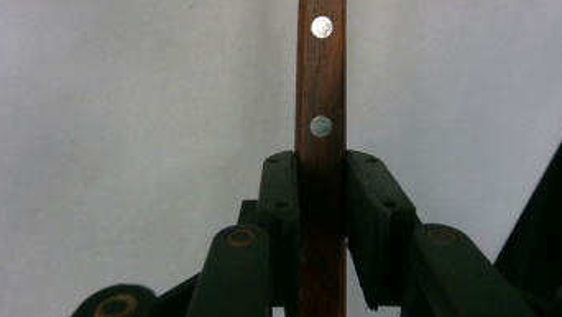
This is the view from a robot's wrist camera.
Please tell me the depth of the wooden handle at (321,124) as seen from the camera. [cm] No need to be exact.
9 centimeters
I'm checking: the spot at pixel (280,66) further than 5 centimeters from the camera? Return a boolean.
True
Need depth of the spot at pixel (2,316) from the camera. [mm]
125 millimeters
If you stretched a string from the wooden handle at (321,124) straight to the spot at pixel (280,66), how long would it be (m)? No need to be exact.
0.05 meters
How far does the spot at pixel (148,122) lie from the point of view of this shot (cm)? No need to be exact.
13 centimeters
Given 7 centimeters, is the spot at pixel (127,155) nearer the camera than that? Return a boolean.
False
